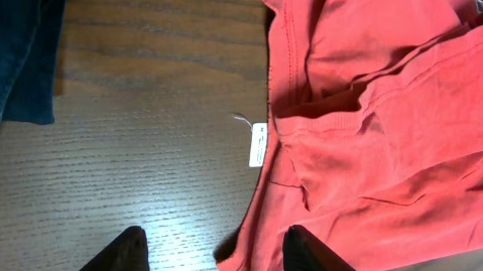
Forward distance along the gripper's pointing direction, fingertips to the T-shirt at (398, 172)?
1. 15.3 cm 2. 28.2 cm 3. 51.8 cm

1. 15.3 cm

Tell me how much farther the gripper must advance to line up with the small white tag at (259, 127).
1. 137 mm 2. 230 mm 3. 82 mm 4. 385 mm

1. 137 mm

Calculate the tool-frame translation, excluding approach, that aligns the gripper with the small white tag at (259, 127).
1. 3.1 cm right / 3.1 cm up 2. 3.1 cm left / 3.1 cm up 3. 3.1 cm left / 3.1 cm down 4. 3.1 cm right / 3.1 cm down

4. 3.1 cm right / 3.1 cm down

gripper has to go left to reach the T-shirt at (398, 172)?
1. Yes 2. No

2. No

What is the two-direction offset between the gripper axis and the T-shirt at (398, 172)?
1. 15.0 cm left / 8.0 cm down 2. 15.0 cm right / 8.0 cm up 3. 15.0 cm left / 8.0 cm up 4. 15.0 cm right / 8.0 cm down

4. 15.0 cm right / 8.0 cm down

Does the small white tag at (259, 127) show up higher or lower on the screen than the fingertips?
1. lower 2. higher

2. higher

